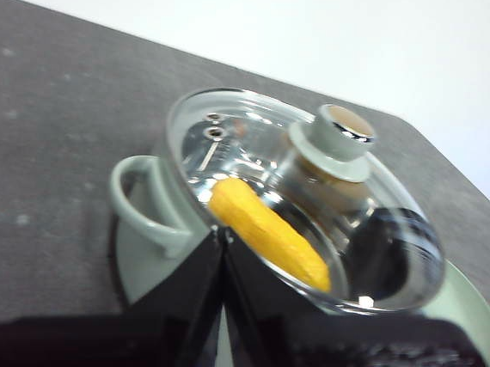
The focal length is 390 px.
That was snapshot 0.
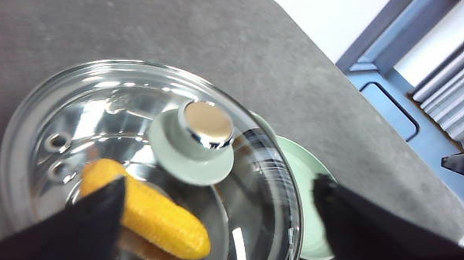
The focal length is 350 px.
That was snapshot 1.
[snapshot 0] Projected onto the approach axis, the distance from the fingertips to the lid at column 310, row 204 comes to 9.1 inches.
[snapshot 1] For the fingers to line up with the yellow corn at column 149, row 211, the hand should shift 2.4 inches left.
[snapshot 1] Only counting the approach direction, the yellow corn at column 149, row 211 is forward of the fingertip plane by 5.4 inches.
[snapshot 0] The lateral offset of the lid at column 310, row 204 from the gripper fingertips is 3.4 inches right.
